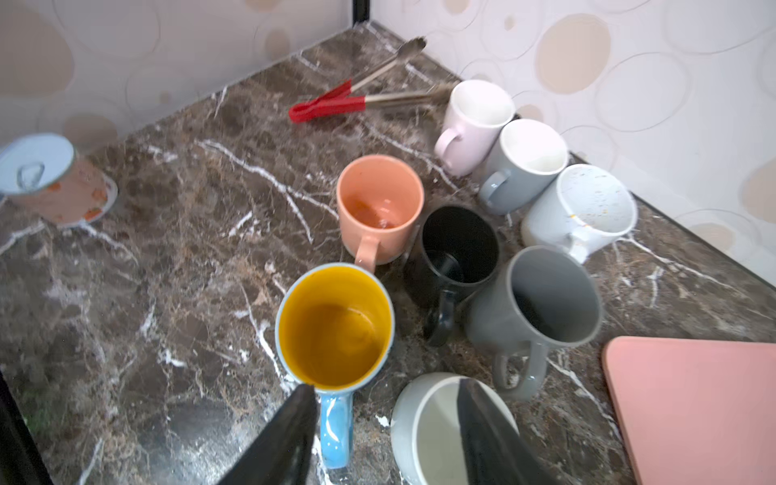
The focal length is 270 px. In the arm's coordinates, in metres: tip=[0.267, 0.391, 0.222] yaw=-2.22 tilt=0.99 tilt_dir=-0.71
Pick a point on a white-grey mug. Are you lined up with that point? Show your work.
White-grey mug: pixel (407, 423)
Spot straight below the gripper: (366, 402)
Offset right in the image ≈ 0.029 m
Offset up in the image ≈ -0.014 m
Image right, in the arm's axes = (cos(yaw), sin(yaw)) = (cos(-2.22), sin(-2.22)) = (-0.605, -0.797)
Image up, in the arm's axes = (-sin(yaw), cos(yaw)) = (0.797, -0.605)
Move = offset right × image right + offset up × image up = 0.029 × (-0.605, -0.797) + (-0.014) × (0.797, -0.605) = (-0.029, -0.015) m
Target = tip + move = (0.267, 0.391) + (-0.029, -0.015) = (0.238, 0.376) m
Length of the move = √((-0.029)² + (-0.015)²) = 0.033 m
Lined up (within 0.02 m)? 0.033 ≥ 0.02, so no
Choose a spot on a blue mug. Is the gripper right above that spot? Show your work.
Blue mug: pixel (336, 327)
Spot straight below the gripper: (366, 402)
Offset right in the image ≈ -0.035 m
Offset up in the image ≈ 0.066 m
Image right, in the arm's axes = (cos(yaw), sin(yaw)) = (cos(-2.22), sin(-2.22)) = (-0.605, -0.797)
Image up, in the arm's axes = (-sin(yaw), cos(yaw)) = (0.797, -0.605)
Move = offset right × image right + offset up × image up = -0.035 × (-0.605, -0.797) + 0.066 × (0.797, -0.605) = (0.074, -0.012) m
Target = tip + move = (0.267, 0.391) + (0.074, -0.012) = (0.341, 0.379) m
Length of the move = √(0.074² + (-0.012)²) = 0.075 m
Lined up (within 0.02 m)? 0.075 ≥ 0.02, so no
